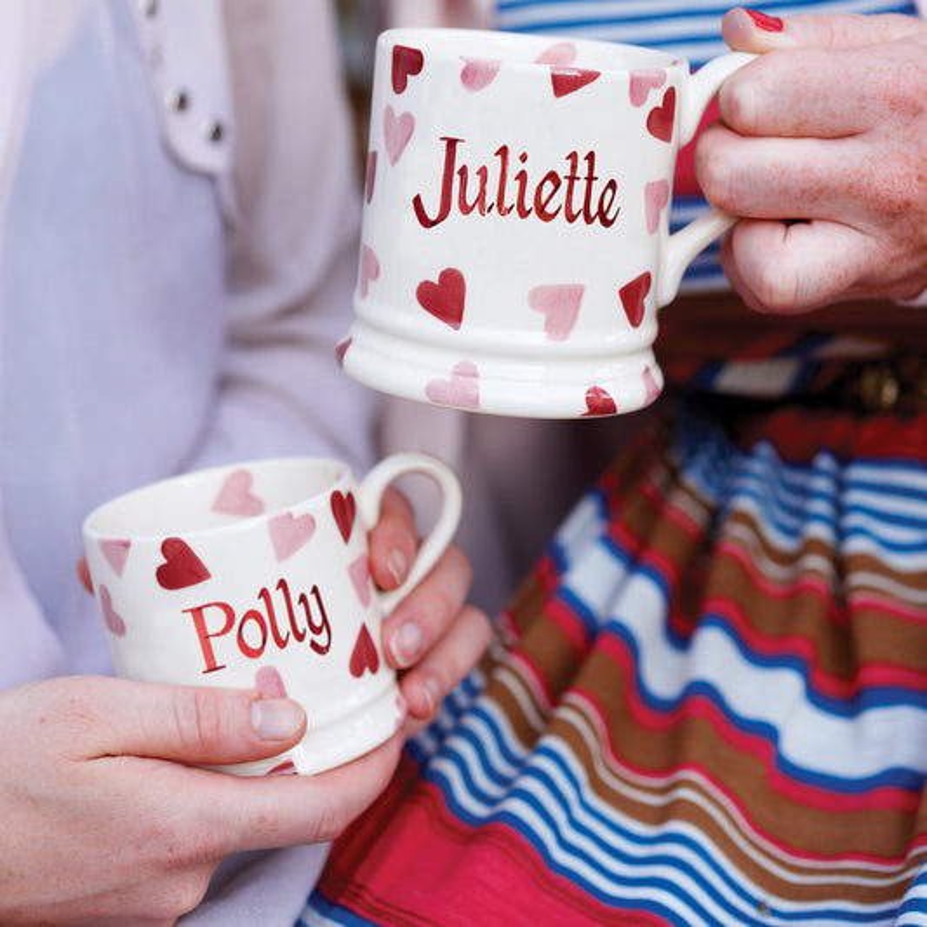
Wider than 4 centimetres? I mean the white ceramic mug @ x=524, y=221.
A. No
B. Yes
B. Yes
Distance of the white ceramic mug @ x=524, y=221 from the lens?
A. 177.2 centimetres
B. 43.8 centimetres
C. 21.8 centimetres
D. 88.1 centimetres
B. 43.8 centimetres
